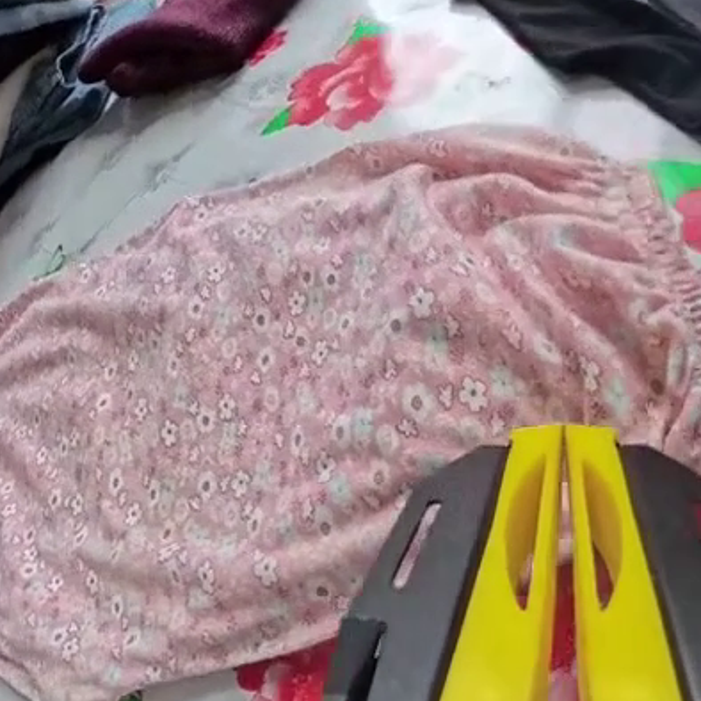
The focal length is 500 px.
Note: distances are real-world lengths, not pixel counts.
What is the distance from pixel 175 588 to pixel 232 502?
0.177 ft

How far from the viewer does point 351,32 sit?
43.6 cm

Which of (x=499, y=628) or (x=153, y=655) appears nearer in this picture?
(x=499, y=628)

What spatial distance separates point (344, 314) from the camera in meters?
0.252

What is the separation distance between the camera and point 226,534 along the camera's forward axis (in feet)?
0.769

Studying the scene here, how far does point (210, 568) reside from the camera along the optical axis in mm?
229

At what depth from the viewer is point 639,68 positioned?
0.271 metres

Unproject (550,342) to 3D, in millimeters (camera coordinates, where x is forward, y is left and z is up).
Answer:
(195, -81, 5)

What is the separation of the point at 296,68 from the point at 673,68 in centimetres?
31.5

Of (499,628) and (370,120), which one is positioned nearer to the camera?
(499,628)

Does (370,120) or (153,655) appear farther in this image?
(370,120)

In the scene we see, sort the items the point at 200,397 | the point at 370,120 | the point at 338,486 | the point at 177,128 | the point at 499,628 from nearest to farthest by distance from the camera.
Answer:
the point at 499,628 < the point at 338,486 < the point at 200,397 < the point at 370,120 < the point at 177,128

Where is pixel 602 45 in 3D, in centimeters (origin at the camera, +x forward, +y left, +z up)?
(27.7, -14.6, 21.2)

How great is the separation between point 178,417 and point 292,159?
19.6cm

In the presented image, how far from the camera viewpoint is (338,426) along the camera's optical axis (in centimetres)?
22.8

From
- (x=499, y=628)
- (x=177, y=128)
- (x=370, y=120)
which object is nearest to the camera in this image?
(x=499, y=628)

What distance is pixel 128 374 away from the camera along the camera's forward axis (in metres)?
0.309

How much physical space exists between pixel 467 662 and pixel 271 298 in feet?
0.774

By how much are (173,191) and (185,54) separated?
17.5 centimetres

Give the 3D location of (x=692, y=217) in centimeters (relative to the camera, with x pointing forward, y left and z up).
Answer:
(22.0, -17.3, 7.9)

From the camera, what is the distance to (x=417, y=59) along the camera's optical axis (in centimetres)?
37.3

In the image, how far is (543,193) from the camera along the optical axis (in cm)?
23.2
